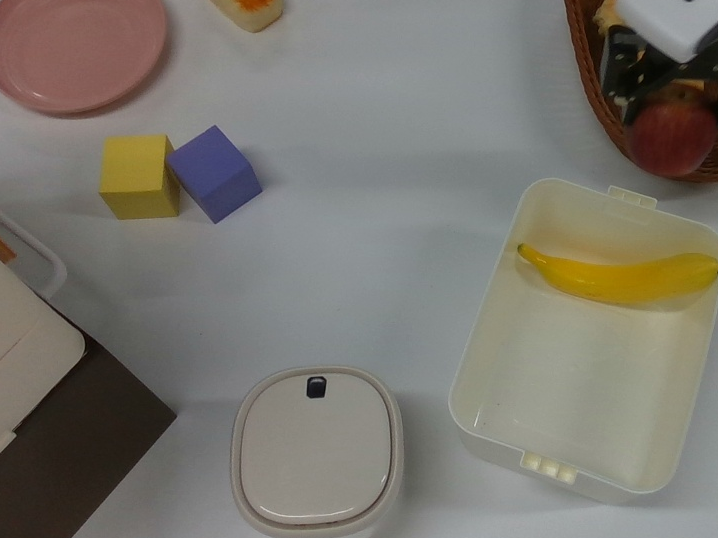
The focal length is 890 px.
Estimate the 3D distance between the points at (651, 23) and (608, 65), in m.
0.127
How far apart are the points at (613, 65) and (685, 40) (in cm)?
13.4
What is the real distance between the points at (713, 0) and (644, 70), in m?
0.152
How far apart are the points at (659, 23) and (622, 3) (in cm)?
3.0
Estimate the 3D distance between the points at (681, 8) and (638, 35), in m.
0.117
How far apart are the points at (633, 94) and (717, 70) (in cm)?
7.3
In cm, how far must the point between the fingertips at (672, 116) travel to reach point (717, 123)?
3.9
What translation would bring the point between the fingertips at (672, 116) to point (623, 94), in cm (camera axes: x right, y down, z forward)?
-4.9, -1.3, -3.8
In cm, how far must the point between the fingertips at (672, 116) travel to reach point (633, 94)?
6.4
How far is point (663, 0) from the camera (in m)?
0.573
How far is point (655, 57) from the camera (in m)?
0.686
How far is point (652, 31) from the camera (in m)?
0.577
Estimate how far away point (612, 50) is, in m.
0.688
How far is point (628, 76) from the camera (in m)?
0.732
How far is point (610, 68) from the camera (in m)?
0.700
